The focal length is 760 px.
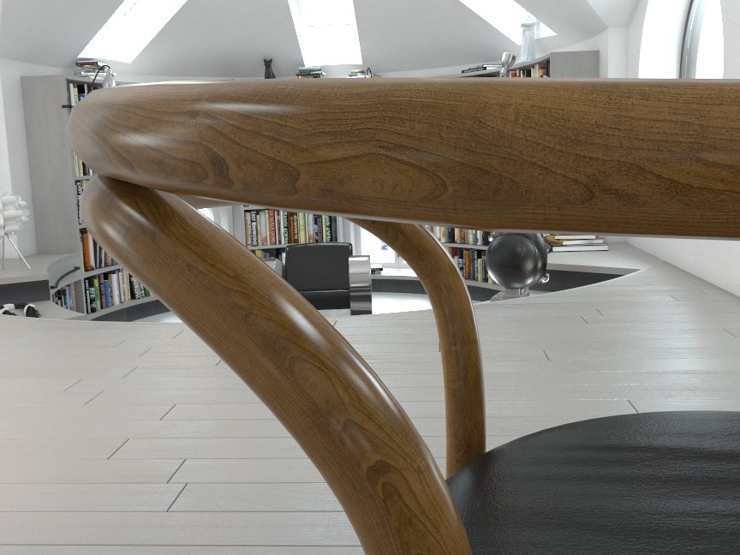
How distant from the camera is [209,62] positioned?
7.18 metres

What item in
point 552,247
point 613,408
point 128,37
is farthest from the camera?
point 128,37

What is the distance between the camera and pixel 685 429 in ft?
1.82

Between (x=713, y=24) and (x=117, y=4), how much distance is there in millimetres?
22888

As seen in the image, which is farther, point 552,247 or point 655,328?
point 552,247

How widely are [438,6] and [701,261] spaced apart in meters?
3.57

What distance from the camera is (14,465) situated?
1.80 metres

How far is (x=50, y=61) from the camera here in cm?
605

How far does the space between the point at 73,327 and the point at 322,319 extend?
3284mm

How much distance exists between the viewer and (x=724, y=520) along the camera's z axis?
42 cm

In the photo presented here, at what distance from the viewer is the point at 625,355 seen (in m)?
2.52

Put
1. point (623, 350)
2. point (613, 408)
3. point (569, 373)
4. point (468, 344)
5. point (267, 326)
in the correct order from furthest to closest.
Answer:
point (623, 350) → point (569, 373) → point (613, 408) → point (468, 344) → point (267, 326)

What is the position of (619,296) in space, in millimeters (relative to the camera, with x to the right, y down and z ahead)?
(1142, 88, 3468)

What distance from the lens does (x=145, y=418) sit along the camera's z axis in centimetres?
209

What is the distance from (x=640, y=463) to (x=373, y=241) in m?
30.0

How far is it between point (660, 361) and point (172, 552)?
1.68 meters

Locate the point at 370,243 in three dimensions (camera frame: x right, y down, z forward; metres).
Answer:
(0.02, -1.36, 30.42)

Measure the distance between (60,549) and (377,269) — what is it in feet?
20.5

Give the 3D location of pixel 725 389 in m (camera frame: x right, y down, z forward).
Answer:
(1.00, 0.31, 2.14)

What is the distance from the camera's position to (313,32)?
740 cm

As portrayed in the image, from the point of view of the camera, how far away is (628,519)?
43cm

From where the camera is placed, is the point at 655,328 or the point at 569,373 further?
the point at 655,328

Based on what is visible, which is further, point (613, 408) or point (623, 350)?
point (623, 350)
